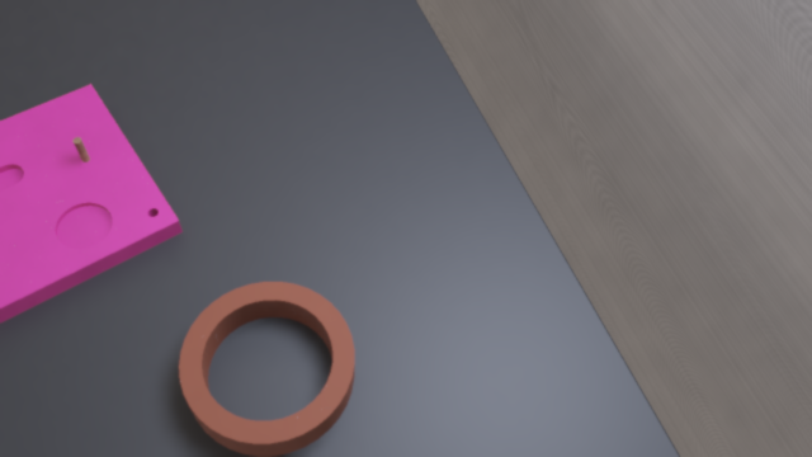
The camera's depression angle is 57 degrees.
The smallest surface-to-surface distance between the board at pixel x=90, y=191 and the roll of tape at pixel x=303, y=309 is 7.1 centimeters.
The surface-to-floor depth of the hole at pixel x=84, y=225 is 0.4 centimeters.
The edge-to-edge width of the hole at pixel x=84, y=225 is 3.6 centimeters.
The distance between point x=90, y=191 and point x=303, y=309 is 17.3 centimeters.
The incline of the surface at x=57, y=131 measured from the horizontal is 0 degrees.
